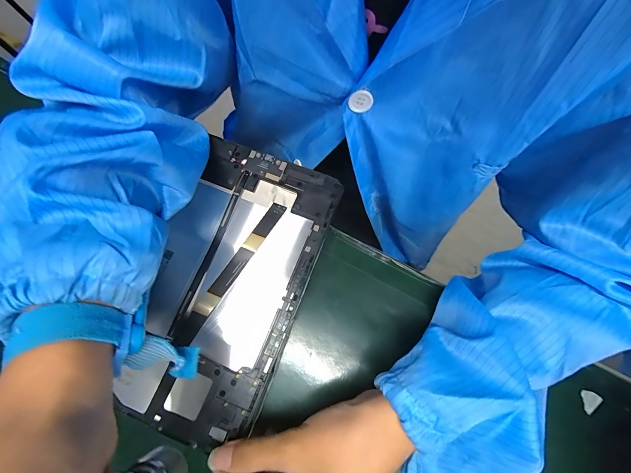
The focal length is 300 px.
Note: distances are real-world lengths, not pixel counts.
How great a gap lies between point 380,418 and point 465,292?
0.119 metres

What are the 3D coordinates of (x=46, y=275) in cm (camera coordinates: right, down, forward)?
(-12.2, 1.8, 13.5)

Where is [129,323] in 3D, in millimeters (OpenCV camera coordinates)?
(-102, 48, 163)

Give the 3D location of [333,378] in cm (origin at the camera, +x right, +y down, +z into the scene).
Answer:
(1.6, 12.3, 25.5)

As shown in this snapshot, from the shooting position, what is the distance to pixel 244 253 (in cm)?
25.9

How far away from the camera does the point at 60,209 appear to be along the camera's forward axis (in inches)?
6.52

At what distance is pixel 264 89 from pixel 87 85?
130mm

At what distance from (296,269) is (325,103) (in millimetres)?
147

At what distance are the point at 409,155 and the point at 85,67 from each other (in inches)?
9.60

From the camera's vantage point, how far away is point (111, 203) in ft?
0.565

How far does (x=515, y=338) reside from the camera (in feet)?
0.687

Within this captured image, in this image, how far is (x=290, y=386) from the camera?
253 mm

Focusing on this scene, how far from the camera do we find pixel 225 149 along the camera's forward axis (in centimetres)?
28.2

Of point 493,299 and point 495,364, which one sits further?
point 493,299

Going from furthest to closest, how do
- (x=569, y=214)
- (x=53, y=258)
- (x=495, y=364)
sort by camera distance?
(x=569, y=214), (x=495, y=364), (x=53, y=258)

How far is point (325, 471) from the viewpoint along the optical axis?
177mm

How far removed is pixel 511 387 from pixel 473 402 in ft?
0.084

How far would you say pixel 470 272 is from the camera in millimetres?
1010

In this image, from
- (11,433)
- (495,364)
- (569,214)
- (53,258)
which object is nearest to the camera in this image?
(11,433)

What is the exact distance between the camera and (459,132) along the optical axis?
23.1cm

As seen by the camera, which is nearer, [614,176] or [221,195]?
[614,176]

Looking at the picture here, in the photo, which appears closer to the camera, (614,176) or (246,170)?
(614,176)
